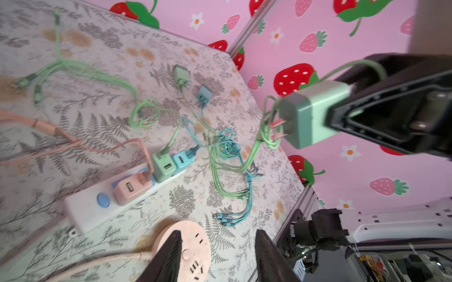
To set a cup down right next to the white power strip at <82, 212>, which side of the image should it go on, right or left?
Left

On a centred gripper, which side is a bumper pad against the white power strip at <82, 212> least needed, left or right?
Right

